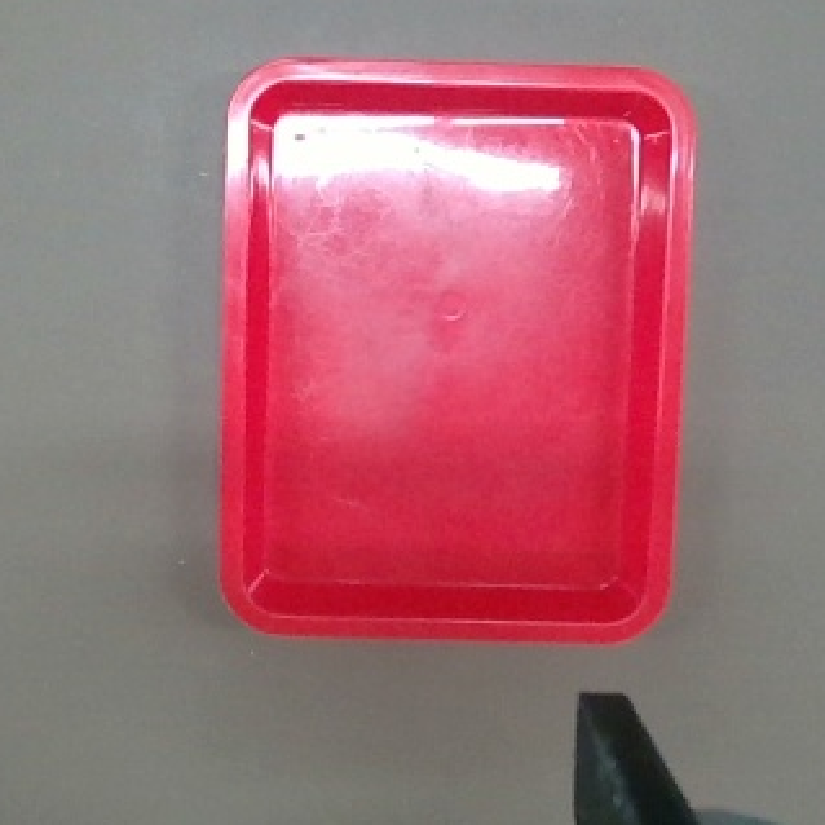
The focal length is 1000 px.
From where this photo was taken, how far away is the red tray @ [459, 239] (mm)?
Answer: 596 mm
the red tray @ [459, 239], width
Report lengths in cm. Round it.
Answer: 26 cm
